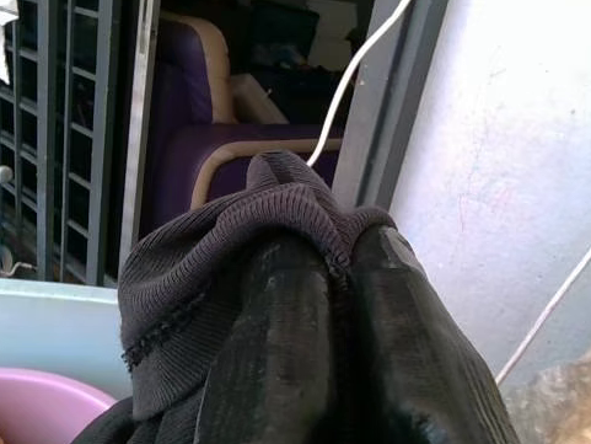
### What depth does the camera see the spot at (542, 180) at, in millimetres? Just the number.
634

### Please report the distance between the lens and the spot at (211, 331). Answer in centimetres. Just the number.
9.4

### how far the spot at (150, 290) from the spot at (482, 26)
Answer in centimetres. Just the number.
64.5

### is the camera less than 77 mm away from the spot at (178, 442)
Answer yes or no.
no

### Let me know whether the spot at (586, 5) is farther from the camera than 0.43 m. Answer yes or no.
yes

